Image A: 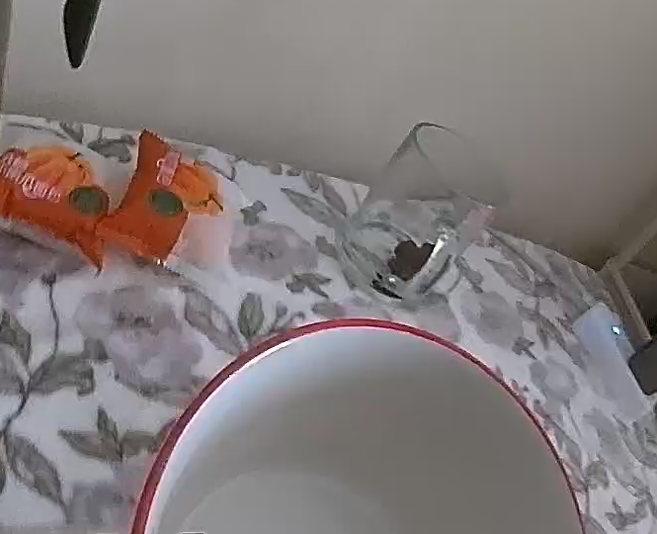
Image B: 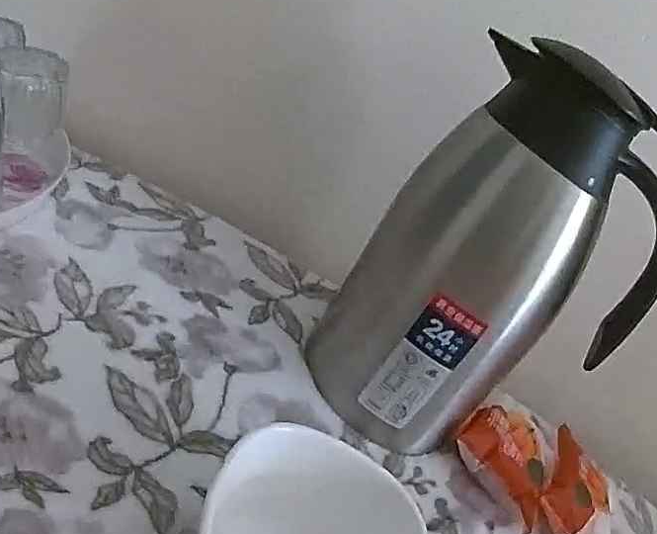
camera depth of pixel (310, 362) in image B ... 41.5 centimeters
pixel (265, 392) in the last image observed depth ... 37.8 centimeters
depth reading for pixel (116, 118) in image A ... 46.6 centimeters
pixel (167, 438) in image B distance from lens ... 31.1 centimeters
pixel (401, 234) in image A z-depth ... 40.9 centimeters
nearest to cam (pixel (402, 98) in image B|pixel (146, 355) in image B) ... pixel (146, 355) in image B
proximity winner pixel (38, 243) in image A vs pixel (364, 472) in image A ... pixel (364, 472) in image A
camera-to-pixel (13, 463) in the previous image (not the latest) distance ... 24.6 centimeters
